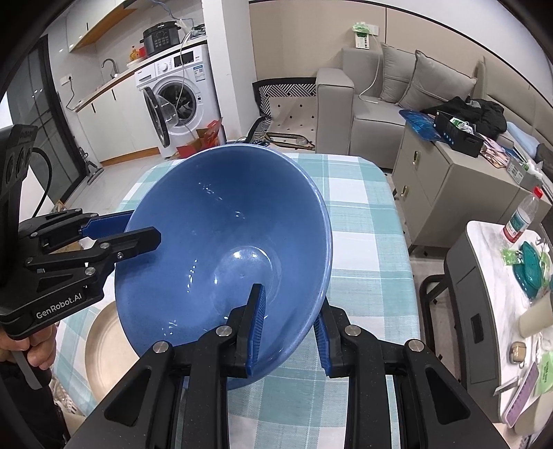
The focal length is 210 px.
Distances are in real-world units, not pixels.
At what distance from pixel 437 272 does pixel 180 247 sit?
0.94m

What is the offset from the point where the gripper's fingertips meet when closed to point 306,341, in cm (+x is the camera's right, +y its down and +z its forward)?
(2.3, 9.3, 11.7)

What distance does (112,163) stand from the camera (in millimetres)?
1678

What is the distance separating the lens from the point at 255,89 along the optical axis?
1394mm

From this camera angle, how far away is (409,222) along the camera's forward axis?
0.74 meters

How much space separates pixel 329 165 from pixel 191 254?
39.1 cm

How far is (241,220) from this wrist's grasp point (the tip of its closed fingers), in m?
0.09

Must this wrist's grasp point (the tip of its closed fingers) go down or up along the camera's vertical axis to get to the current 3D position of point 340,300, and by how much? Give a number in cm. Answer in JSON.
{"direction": "down", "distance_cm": 4.7}

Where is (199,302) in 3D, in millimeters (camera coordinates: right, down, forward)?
(-76, 55, 169)

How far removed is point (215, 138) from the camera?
1.26 m

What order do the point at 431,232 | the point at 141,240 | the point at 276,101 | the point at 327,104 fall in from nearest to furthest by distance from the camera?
1. the point at 141,240
2. the point at 431,232
3. the point at 327,104
4. the point at 276,101

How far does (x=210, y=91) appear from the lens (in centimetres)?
105.7

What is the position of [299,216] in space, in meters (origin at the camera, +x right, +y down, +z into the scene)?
(0.008, -0.015, 0.136)

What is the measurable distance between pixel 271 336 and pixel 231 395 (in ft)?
0.54

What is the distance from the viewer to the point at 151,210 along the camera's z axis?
0.15 metres

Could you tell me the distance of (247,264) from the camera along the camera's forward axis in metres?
0.18

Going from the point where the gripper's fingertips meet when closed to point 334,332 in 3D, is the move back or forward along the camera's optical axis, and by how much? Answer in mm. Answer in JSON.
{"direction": "back", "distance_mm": 51}

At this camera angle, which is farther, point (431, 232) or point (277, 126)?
point (277, 126)

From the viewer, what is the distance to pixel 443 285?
0.54m

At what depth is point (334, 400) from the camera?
195mm

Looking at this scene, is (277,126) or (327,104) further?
(277,126)

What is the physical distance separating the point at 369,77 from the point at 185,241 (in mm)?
1652

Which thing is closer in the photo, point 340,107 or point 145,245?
point 145,245

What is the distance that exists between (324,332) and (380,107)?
1.37 meters

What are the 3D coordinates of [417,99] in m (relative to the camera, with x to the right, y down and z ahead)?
(0.808, -0.870, 0.912)

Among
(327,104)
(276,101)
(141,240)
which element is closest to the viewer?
(141,240)

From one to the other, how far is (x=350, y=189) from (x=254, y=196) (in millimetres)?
301
